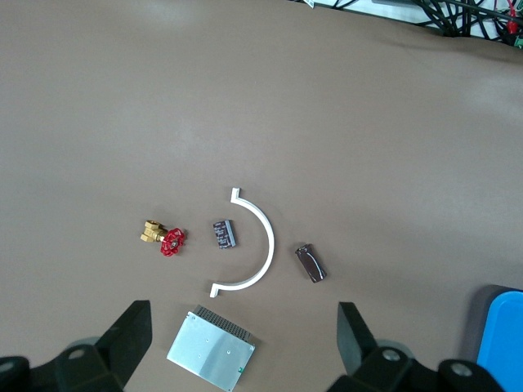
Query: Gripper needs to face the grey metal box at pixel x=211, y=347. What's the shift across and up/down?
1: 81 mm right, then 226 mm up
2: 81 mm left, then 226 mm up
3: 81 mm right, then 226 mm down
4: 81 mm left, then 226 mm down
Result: 4
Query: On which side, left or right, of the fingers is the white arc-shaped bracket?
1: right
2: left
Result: 2
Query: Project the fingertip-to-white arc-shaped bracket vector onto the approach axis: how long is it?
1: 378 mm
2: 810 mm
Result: 1
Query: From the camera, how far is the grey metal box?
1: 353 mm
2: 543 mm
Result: 2
